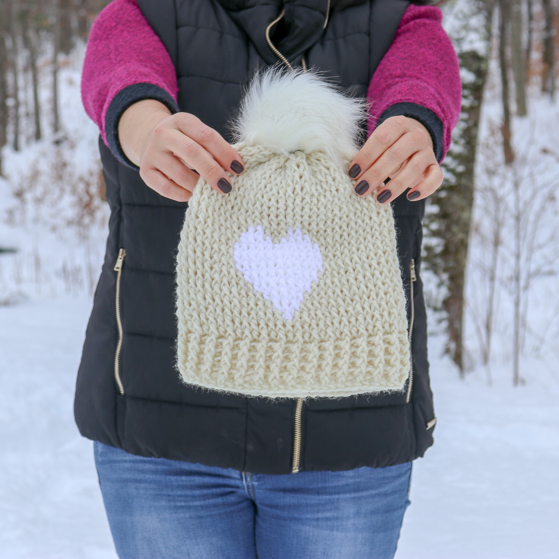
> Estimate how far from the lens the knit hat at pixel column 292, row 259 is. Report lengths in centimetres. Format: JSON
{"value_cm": 71.0}
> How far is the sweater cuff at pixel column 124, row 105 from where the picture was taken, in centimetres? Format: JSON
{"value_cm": 72.1}
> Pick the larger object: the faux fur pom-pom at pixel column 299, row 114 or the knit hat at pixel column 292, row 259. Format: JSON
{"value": "knit hat"}
